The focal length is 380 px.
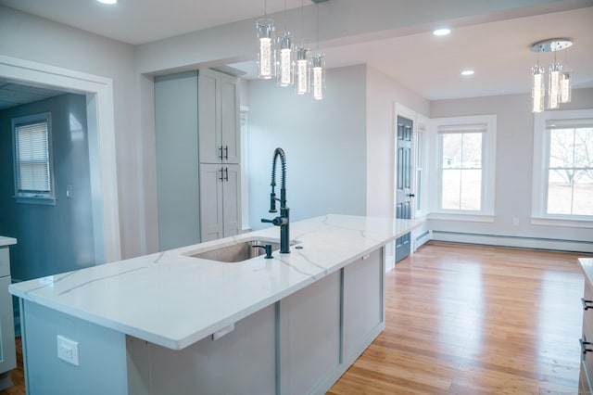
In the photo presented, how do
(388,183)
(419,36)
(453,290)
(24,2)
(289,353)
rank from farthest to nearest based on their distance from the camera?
(388,183), (453,290), (419,36), (24,2), (289,353)

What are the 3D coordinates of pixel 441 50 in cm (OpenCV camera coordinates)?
(147, -149, 386)

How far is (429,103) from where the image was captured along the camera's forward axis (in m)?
6.96

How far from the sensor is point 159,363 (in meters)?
1.30

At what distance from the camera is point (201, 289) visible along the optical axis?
4.81 ft

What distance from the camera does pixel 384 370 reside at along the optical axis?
2.62m

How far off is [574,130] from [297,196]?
468cm

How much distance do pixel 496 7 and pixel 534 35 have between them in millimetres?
1597

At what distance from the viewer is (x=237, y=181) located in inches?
157

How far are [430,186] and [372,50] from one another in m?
3.87

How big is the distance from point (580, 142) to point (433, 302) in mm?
4203

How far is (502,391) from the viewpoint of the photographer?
2357 mm

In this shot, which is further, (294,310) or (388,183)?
(388,183)

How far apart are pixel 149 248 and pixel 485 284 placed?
12.5ft

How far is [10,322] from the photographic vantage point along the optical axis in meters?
2.48

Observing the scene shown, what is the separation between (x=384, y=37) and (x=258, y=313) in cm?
205

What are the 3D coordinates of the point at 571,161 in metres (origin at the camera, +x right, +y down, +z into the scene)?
(4.40, -0.57, 6.09)

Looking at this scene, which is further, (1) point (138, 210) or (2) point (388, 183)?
(2) point (388, 183)

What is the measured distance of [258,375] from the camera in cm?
174

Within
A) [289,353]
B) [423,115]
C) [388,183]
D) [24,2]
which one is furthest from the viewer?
[423,115]

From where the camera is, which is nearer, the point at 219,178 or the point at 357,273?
the point at 357,273

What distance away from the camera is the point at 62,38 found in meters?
3.05

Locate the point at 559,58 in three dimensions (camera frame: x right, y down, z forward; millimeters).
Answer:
(2895, -1527, 4195)
